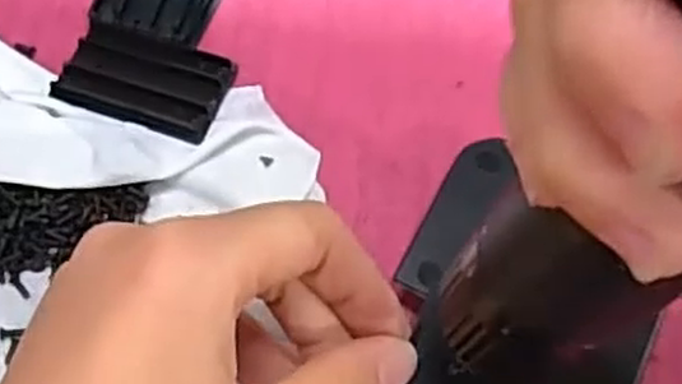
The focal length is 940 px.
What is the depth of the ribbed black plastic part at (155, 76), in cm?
31.9
